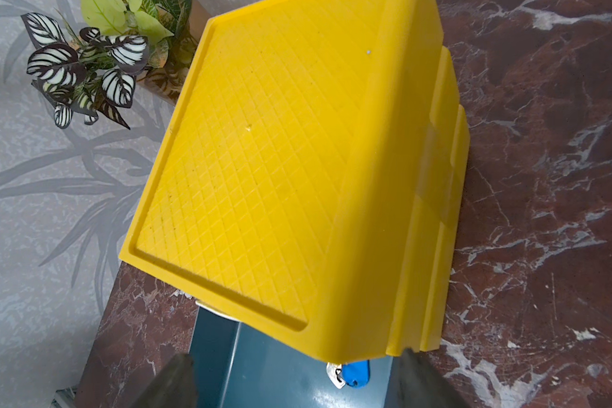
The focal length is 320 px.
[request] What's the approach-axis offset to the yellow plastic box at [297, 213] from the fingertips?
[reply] 7.8 cm
